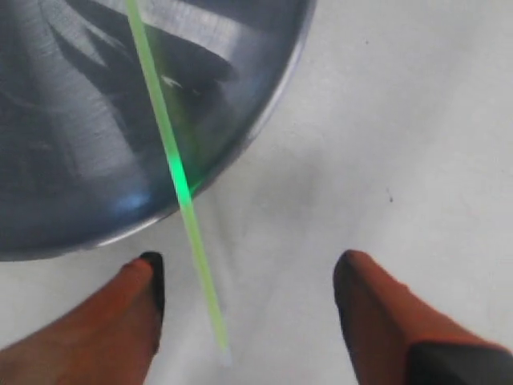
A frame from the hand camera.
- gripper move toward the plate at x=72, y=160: left: 7.6 centimetres, up: 1.9 centimetres and forward: 6.0 centimetres
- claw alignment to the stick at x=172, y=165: left: 3.4 centimetres and up: 1.8 centimetres
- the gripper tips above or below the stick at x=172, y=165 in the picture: below
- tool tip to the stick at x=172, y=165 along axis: 5.6 centimetres
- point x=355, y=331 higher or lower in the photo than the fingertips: lower
